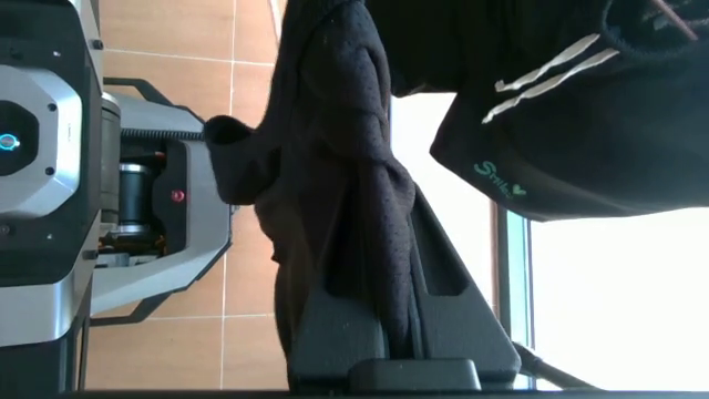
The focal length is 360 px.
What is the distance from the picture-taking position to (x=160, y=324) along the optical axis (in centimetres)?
107.4

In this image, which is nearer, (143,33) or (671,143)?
(671,143)

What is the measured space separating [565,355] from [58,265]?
1465 millimetres

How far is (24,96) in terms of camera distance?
0.33 metres

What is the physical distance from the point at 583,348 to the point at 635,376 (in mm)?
166

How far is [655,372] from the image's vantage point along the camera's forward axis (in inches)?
39.41

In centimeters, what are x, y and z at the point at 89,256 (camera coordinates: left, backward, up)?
(26.0, -35.4, -5.3)

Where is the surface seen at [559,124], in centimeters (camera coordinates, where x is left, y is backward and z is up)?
(-23.5, -40.1, 8.9)

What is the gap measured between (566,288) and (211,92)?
1.37 meters

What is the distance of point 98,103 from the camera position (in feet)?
1.26

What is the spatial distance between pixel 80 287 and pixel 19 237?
7.0 centimetres

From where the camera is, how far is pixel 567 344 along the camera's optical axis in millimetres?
1251

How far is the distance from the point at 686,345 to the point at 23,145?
1.39 meters

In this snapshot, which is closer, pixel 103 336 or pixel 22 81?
pixel 22 81

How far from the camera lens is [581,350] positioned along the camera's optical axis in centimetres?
121.9

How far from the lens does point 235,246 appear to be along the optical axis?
3.662ft

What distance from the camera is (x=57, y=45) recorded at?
1.140 feet

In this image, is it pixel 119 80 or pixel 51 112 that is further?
pixel 119 80

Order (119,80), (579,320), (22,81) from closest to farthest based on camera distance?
(22,81) → (119,80) → (579,320)

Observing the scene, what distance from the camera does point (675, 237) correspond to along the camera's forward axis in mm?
979

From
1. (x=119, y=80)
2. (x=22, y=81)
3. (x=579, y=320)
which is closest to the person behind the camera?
(x=22, y=81)

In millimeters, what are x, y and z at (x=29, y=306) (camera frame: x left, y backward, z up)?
(274, -303, -88)

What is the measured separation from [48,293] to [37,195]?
91 mm
